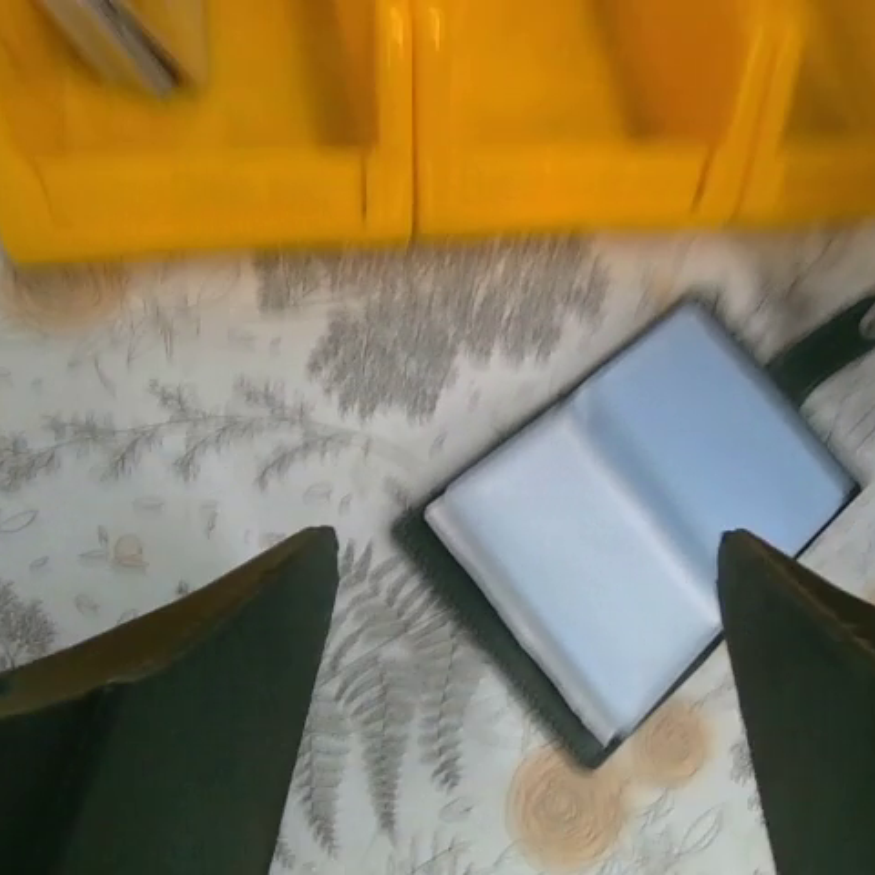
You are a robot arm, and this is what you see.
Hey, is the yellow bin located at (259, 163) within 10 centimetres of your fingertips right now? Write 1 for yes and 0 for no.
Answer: 0
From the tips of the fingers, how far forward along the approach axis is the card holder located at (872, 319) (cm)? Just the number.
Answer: 17.4
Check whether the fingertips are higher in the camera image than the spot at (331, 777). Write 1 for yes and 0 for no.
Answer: 1
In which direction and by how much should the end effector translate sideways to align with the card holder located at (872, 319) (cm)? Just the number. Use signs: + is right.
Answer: 14.4
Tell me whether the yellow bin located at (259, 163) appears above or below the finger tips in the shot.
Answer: above
